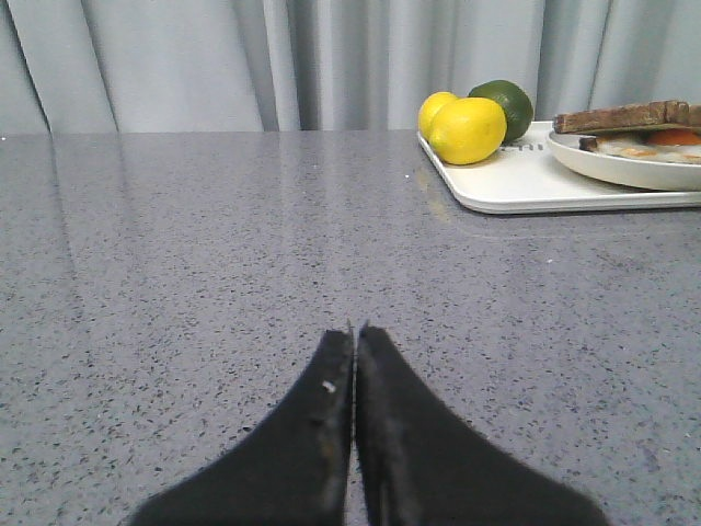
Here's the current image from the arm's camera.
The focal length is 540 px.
Question: Could you figure out which of the whole lemon at (468, 130) and the surface at (455, 375) is farther away?
Answer: the whole lemon at (468, 130)

Question: Could you estimate how far the dark green lime at (506, 104) is from the camera?
Answer: 56.8 cm

Question: The surface at (507, 455) is how far from the camera?
Answer: 6.8 cm

Question: Depth to the surface at (668, 331), please.
Answer: 26.2 cm

Question: Report the depth value at the surface at (518, 36).
Answer: 65.4 cm

Question: Is the surface at (250, 68) farther from the camera than the surface at (400, 346)? Return a boolean.
Answer: true

Question: Depth of the surface at (555, 160) from the viewer?
Answer: 53.9 cm

Question: Between the surface at (455, 375) and the whole lemon at (468, 130), how far is it?
Answer: 31.6 cm

